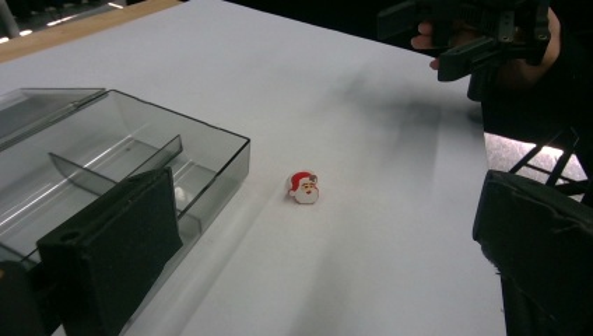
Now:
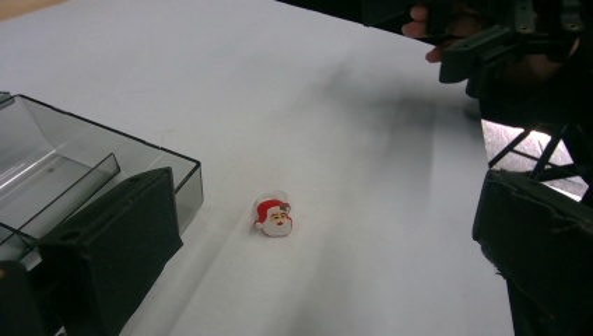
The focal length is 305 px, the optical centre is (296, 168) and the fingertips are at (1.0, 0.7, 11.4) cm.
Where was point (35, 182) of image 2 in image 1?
[117, 158]
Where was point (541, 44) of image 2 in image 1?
[519, 50]
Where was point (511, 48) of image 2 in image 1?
[495, 53]
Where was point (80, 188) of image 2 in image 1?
[150, 164]
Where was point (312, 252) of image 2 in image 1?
[334, 217]
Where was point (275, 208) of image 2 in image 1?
[305, 179]
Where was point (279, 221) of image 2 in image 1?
[308, 190]
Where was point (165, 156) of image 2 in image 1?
[222, 135]
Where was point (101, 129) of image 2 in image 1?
[174, 115]
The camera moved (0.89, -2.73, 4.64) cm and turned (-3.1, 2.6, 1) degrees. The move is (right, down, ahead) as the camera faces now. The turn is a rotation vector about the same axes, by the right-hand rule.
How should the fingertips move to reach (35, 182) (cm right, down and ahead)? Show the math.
Same point in image 1: (117, 158)
Lens distortion: small
Corrected for the turn = (117, 158) rotated by (3.1, -2.6, -1) degrees = (97, 144)
Parallax in x = 97 − 35 = 62 px
Pixels from centre = 97 − 296 = -199 px
Depth = (focal length × move right − pixels from centre × move ahead) ÷ parallax = (305 × 0.89 − (-199) × 4.64) ÷ 62 = (271.45 − (-923.36)) ÷ 62 = 1194.81 ÷ 62 = 19.3 cm
Right of the camera ≈ -16.7 cm
Down from the camera ≈ 0.9 cm
From the fingertips = (right, down, depth) − fingertips = (-16.7, 0.9, 19.3) − (1.0, 0.7, 11.4) = (-17.7, 0.2, 7.9) cm
Between the fingers? no
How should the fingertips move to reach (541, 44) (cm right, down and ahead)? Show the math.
Same point in image 1: (519, 50)
Lens distortion: small
Corrected for the turn = (519, 50) rotated by (3.1, -2.6, -1) degrees = (501, 31)
Parallax in x = 501 − 541 = -40 px
Pixels from centre = 501 − 296 = 205 px
Depth = (focal length × move right − pixels from centre × move ahead) ÷ parallax = (305 × 0.89 − 205 × 4.64) ÷ (-40) = (271.45 − 951.2) ÷ (-40) = -679.75 ÷ (-40) = 17.0 cm
Right of the camera ≈ 13.8 cm
Down from the camera ≈ -7.0 cm
From the fingertips = (right, down, depth) − fingertips = (13.8, -7.0, 17.0) − (1.0, 0.7, 11.4) = (12.8, -7.7, 5.6) cm
Between the fingers? no
